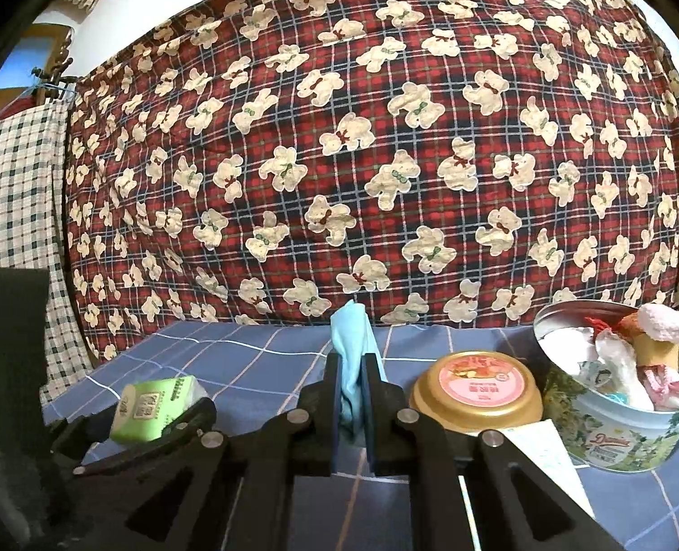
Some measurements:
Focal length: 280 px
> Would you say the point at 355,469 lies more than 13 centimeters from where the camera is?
Yes.
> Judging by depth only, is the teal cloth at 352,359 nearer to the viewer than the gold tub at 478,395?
Yes.
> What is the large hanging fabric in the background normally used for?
It is normally used as a curtain to cover or screen off an area.
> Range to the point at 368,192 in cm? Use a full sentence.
The camera is separated from the point at 368,192 by 36.8 centimeters.
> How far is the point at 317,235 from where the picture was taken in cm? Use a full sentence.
Looking through the camera, the point at 317,235 is about 40.2 centimeters away.
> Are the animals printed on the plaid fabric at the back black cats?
No, they are cream-coloured bears.
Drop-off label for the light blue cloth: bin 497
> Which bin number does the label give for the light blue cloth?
The label says the cloth should go in bin 497.
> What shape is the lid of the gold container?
The lid of the gold container is round.
